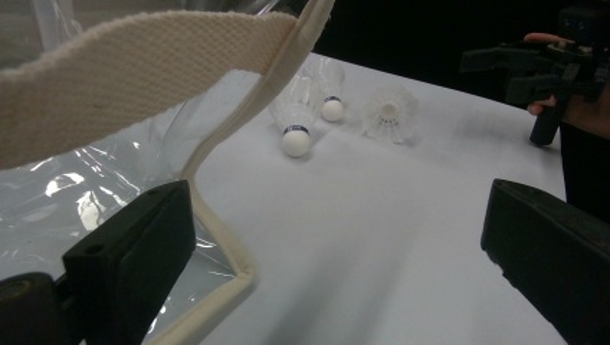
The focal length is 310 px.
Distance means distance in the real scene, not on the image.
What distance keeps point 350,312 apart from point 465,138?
0.301 m

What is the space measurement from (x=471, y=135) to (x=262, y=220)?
0.308 m

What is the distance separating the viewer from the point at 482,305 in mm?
178

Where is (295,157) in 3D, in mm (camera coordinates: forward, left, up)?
(292, 9, 14)

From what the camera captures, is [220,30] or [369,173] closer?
[220,30]

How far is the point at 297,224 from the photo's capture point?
0.216 meters

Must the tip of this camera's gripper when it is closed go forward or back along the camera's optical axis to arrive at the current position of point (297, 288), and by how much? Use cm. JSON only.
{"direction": "forward", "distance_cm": 5.9}

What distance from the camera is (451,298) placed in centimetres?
18.0

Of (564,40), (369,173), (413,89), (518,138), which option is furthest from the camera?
(413,89)

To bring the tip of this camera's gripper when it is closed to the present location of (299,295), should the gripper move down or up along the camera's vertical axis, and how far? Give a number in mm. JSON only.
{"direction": "down", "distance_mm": 59}

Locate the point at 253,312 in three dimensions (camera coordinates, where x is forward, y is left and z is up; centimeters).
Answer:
(15.7, 2.6, -7.1)

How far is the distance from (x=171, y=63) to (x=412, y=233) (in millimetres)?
198

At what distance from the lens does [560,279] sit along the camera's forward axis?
2.65 inches

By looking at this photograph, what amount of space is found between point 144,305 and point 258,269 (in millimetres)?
119

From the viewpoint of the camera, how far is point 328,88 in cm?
37.9

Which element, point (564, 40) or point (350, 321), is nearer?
point (350, 321)

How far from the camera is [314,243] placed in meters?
0.203

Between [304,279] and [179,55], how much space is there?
0.141m

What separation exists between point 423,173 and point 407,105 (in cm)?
8.2

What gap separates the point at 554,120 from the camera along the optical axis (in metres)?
0.357

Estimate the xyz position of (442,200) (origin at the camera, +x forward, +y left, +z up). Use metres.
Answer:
(0.263, -0.116, -0.023)

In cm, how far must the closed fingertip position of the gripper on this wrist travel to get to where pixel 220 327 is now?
9.0

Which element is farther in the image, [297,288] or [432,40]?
[432,40]

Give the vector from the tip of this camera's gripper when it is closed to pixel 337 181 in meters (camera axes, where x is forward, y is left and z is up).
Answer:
(0.154, -0.018, 0.000)

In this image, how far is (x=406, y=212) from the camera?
24.4 cm

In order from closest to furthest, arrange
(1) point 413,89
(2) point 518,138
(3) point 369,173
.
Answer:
(3) point 369,173, (2) point 518,138, (1) point 413,89

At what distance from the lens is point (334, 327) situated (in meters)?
0.156
